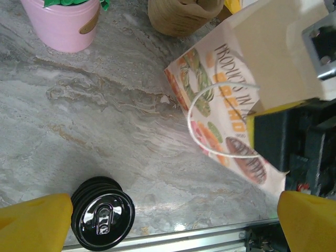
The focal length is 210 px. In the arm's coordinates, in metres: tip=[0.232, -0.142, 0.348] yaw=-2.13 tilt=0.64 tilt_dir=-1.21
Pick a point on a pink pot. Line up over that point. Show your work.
Pink pot: pixel (63, 23)
Where the gripper would land: (103, 152)
Gap right in the image ≈ -0.066 m
Gap up in the image ≈ 0.182 m
Image right, in the arm's axes = (cos(yaw), sin(yaw)) = (cos(-2.13), sin(-2.13)) = (-0.531, -0.848)
Image up, in the arm's axes = (-sin(yaw), cos(yaw)) = (0.848, -0.531)
Move = gap right * image right + gap up * image up = -0.066 * (-0.531, -0.848) + 0.182 * (0.848, -0.531) = (0.189, -0.041) m
Goal = tip + move = (0.232, -0.142) + (0.189, -0.041) = (0.421, -0.183) m
Length of the move = sqrt(0.189^2 + (-0.041)^2) = 0.193 m
Lined up already (within 0.02 m)? 0.193 >= 0.02, so no
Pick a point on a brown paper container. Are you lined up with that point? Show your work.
Brown paper container: pixel (181, 16)
Where the gripper would land: (103, 152)
Gap right in the image ≈ 0.108 m
Gap up in the image ≈ 0.228 m
Image right, in the arm's axes = (cos(yaw), sin(yaw)) = (cos(-2.13), sin(-2.13)) = (-0.531, -0.848)
Image up, in the arm's axes = (-sin(yaw), cos(yaw)) = (0.848, -0.531)
Move = gap right * image right + gap up * image up = 0.108 * (-0.531, -0.848) + 0.228 * (0.848, -0.531) = (0.136, -0.213) m
Goal = tip + move = (0.232, -0.142) + (0.136, -0.213) = (0.368, -0.355) m
Length of the move = sqrt(0.136^2 + (-0.213)^2) = 0.253 m
Lined up (within 0.02 m)? 0.253 >= 0.02, so no
